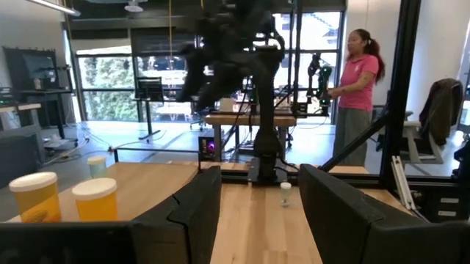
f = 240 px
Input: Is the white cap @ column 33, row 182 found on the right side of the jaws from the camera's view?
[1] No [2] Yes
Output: 1
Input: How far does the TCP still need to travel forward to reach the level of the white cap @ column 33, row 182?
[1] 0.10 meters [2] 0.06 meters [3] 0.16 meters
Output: 3
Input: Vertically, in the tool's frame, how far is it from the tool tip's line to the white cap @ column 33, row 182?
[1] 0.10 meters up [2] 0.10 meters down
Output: 2
